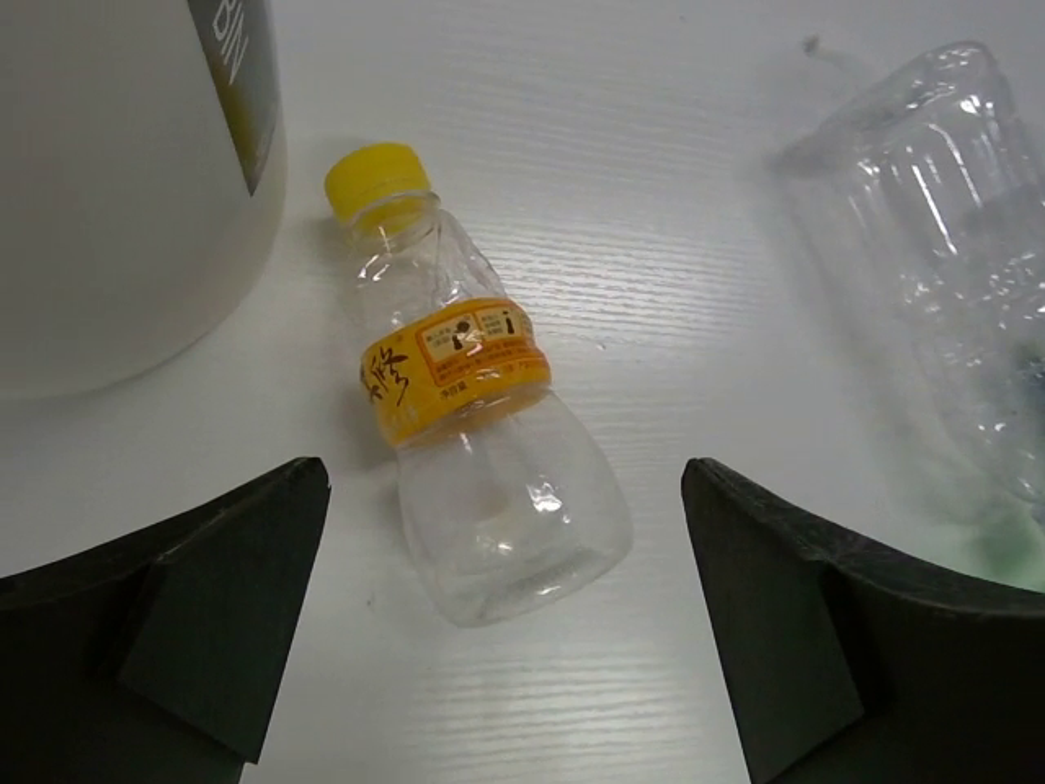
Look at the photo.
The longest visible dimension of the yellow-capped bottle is 16 centimetres.
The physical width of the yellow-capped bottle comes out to 5 centimetres.
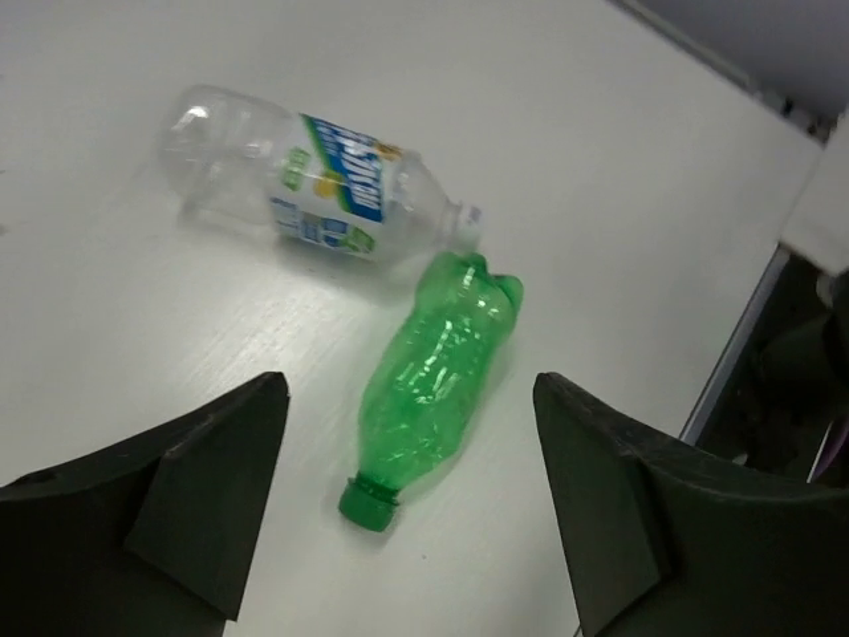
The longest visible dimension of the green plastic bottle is 16 centimetres.
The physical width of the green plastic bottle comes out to 6 centimetres.
